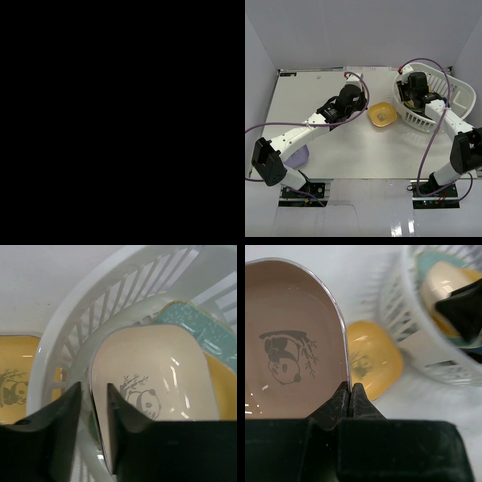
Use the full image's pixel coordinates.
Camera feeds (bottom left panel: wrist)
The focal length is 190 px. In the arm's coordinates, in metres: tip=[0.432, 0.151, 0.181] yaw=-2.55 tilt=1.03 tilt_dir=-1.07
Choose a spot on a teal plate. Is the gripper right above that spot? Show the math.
Teal plate: at (208, 331)
Going straight down, the gripper lands at: (91, 388)
Gap right in the image ~ 0.158 m
Gap up in the image ~ 0.077 m
Image right, in the arm's axes = (cos(yaw), sin(yaw)) = (cos(-2.55), sin(-2.55)) = (-0.830, -0.558)
Image up, in the arm's axes = (-sin(yaw), cos(yaw)) = (0.558, -0.830)
Move = gap right * image right + gap up * image up = 0.158 * (-0.830, -0.558) + 0.077 * (0.558, -0.830) = (-0.088, -0.152) m
New position = tip + move = (0.432, 0.151) + (-0.088, -0.152) = (0.344, -0.001) m
Distance to move = sqrt((-0.088)**2 + (-0.152)**2) = 0.176 m
Lined up (within 0.02 m)? 0.176 >= 0.02, so no
